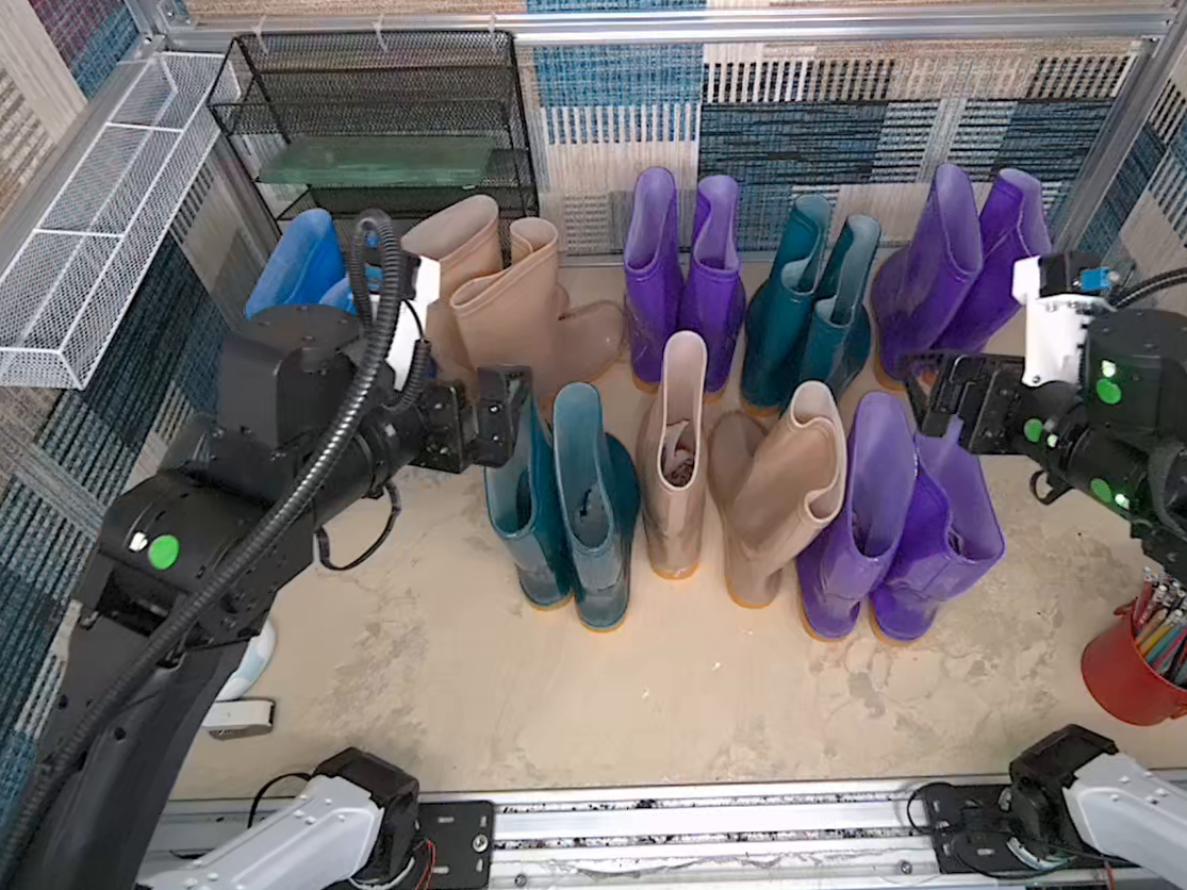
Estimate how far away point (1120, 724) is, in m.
0.811
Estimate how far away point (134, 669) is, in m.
0.350
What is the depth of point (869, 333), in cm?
111.5
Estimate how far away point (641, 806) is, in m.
0.782
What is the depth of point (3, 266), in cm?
68.8
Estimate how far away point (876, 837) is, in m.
0.763
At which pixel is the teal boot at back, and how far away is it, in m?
(780, 301), 0.850 m
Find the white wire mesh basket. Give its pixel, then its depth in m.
(63, 295), 0.735 m
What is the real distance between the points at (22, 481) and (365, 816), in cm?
44.4
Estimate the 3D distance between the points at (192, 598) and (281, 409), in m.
0.093
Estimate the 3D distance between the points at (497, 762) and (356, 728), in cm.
15.1
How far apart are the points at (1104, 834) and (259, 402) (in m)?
0.677
